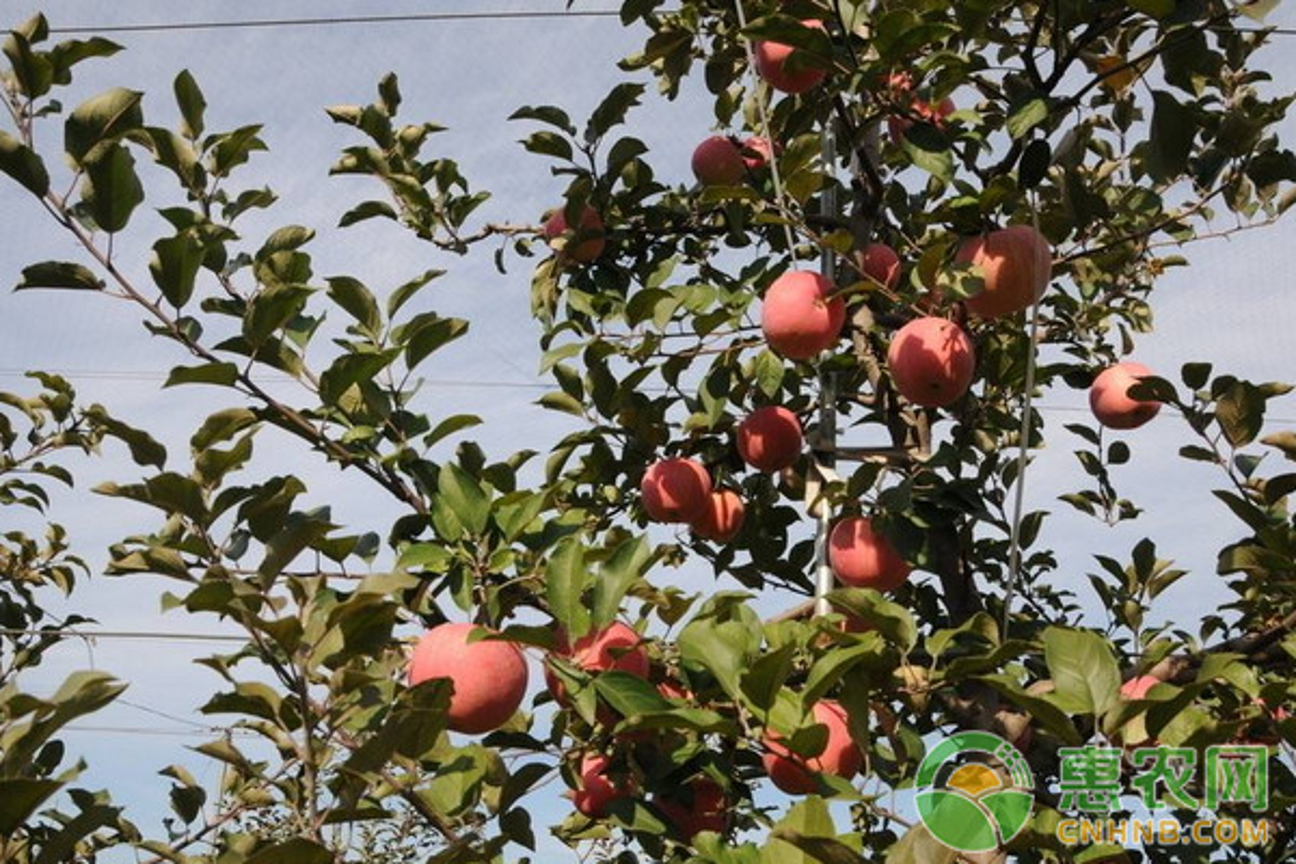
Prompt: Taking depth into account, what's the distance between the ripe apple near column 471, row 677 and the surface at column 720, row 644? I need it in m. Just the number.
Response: 0.17

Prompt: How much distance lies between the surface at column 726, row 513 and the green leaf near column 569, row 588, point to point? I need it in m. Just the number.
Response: 0.44

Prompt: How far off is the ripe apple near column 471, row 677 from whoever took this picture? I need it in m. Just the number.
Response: 1.35

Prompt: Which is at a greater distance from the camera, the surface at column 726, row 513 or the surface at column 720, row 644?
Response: surface at column 726, row 513

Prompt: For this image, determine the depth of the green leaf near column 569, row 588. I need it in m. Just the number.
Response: 1.37

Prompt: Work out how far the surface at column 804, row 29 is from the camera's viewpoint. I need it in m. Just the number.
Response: 1.49

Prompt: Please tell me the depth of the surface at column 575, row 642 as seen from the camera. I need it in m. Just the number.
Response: 1.39

